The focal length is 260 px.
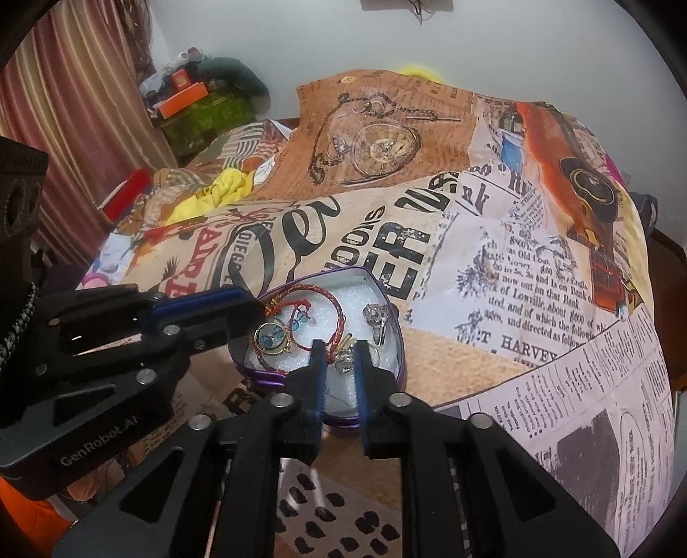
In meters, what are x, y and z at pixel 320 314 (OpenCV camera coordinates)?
(-0.009, 0.019, 0.160)

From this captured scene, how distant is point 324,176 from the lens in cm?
44.0

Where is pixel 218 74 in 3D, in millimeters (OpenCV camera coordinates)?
(-633, -1133, 1002)

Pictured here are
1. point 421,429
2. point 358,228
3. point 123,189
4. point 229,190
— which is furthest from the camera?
point 123,189

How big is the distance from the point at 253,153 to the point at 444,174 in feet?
2.477

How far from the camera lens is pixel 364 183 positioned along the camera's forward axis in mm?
410

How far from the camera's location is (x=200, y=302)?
115 millimetres

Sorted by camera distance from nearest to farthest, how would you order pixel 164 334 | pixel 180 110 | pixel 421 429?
pixel 421 429 < pixel 164 334 < pixel 180 110

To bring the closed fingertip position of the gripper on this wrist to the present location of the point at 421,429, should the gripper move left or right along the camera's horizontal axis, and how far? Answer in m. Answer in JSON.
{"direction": "right", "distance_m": 0.023}

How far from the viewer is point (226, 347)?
197 millimetres

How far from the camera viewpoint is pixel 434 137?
366 millimetres

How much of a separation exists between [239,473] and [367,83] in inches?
24.02

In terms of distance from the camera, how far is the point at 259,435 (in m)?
0.062

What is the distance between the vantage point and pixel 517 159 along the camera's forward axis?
0.340 m

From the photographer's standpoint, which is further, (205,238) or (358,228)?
(205,238)

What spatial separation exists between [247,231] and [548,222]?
34.0 centimetres

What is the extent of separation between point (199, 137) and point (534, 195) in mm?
1552

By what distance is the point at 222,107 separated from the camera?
117.0cm

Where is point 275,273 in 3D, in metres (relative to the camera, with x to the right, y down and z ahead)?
(-0.056, -0.010, 0.244)

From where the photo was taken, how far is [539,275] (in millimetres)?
162

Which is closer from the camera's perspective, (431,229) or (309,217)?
(431,229)

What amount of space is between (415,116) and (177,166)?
1670mm

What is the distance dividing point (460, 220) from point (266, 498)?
0.723 ft

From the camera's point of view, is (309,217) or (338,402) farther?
(309,217)

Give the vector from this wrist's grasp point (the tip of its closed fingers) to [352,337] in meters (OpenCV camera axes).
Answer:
(0.009, -0.006, 0.020)

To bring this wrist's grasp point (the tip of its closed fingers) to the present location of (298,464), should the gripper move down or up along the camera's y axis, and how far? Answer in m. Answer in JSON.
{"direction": "down", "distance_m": 0.062}

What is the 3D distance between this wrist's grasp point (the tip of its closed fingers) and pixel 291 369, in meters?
0.027
